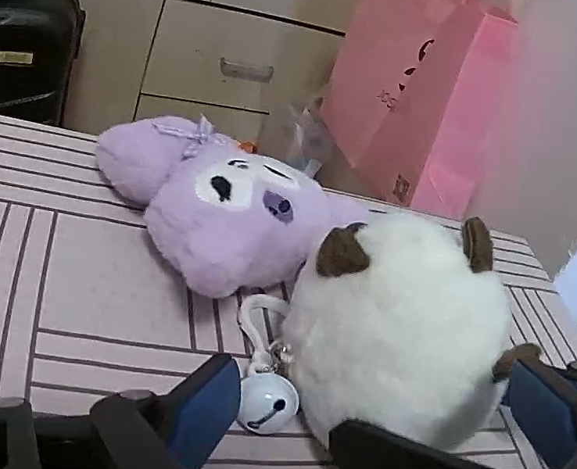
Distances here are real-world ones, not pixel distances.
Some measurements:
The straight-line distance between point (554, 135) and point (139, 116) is 0.729 m.
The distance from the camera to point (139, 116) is 1.022 m.
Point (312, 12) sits 0.969 m from the camera.
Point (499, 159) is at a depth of 0.624 m.
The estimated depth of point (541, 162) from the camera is 0.562 m.
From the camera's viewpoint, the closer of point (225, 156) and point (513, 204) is point (225, 156).
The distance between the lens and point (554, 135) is 0.549 m.
